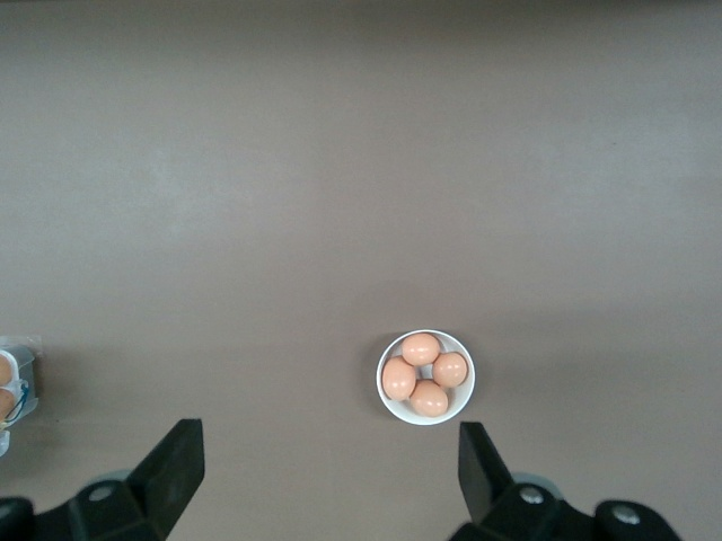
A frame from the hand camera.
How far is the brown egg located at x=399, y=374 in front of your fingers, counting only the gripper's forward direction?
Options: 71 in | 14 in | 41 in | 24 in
14 in

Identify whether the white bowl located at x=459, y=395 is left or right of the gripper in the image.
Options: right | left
right

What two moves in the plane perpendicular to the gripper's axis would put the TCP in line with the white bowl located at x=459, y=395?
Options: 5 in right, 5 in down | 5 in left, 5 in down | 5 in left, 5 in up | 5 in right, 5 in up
5 in right, 5 in down

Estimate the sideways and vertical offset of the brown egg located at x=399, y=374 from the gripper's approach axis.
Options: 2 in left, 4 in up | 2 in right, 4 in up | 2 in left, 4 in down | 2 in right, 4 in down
2 in right, 4 in down

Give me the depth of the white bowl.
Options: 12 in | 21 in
21 in

